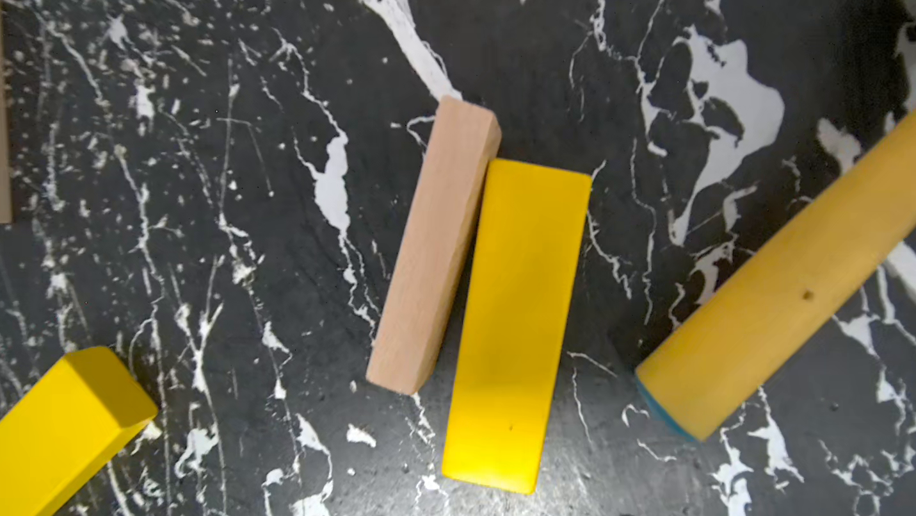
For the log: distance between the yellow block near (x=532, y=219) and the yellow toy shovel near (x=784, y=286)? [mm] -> 66 millimetres
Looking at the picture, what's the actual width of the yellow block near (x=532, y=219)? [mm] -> 29 millimetres
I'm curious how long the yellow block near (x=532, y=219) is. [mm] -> 90 millimetres
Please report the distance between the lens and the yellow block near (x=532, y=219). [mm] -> 120 millimetres
